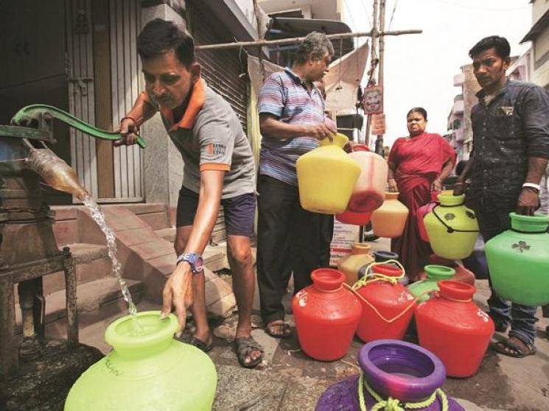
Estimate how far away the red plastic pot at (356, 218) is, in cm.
324.5
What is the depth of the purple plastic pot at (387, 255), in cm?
312.6
